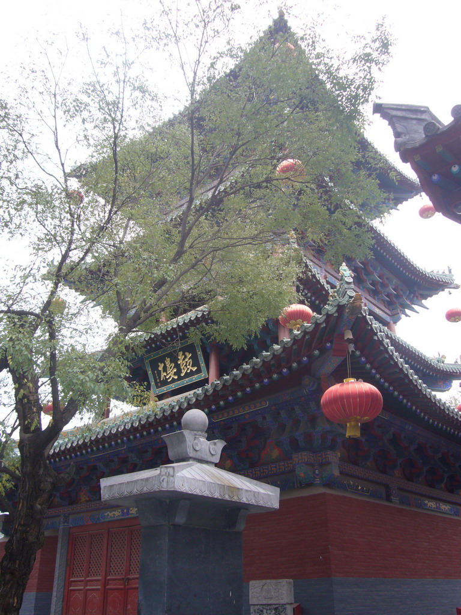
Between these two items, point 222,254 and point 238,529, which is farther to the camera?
point 222,254

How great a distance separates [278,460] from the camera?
283 inches

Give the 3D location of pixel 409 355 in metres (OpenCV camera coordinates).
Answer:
(3.75, 1.01, 11.16)

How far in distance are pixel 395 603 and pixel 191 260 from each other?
5375mm

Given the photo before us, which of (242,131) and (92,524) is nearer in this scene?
(242,131)

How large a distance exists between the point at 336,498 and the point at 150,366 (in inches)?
204

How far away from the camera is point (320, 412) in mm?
6590

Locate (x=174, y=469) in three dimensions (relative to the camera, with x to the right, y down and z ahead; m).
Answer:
(-0.37, 1.07, 3.50)

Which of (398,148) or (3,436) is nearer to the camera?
(398,148)

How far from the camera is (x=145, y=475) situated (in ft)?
11.8

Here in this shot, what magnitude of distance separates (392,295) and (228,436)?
7.53m

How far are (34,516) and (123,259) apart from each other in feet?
10.9

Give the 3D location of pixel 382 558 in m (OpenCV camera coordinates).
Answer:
(2.04, 3.37, 7.14)

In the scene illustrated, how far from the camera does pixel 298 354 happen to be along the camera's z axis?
612cm

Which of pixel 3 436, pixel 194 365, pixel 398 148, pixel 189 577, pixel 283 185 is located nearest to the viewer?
pixel 189 577

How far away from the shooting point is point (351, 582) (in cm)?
642

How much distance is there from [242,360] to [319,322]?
4.23 meters

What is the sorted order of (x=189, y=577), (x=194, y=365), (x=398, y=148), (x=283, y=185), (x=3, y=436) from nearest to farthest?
(x=189, y=577), (x=398, y=148), (x=3, y=436), (x=283, y=185), (x=194, y=365)

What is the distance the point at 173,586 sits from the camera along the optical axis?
11.4ft

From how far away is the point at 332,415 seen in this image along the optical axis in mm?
5934

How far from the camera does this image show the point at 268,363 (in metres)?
6.27

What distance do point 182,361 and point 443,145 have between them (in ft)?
22.7

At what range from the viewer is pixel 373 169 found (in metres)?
13.9
